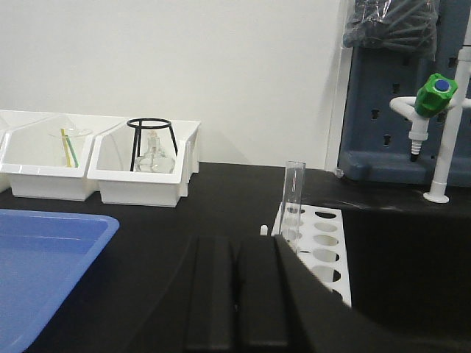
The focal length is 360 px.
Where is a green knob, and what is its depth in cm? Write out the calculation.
Position in the image: (436, 91)
Endpoints: (423, 117), (444, 76)
Apparent span = sqrt((444 - 423)^2 + (117 - 76)^2) = 46 px
Physical span: about 5.8 cm
Distance from the camera = focal length * physical span / apparent span = 360 * 5.8 / 46 = 45.4 cm
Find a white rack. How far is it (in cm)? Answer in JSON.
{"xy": [320, 243], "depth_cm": 35.6}
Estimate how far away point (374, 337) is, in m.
0.07
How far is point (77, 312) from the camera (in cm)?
38.0
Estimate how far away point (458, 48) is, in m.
0.74
